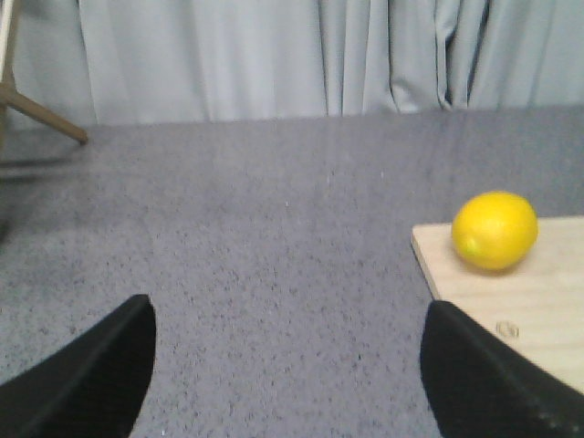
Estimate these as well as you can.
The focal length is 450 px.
The depth of pixel column 386, row 80 exceeds that of pixel column 115, row 371 by 0.640 meters.
In this photo, of pixel column 94, row 262 and pixel column 238, row 64, the more distant one is pixel column 238, row 64.
In this image, the depth of pixel column 546, row 241 is roughly 0.445 meters.
The camera is separated from pixel column 518, row 369 by 0.082 meters.
The distance from pixel column 94, row 262 to pixel column 546, row 241 is 0.456 meters.
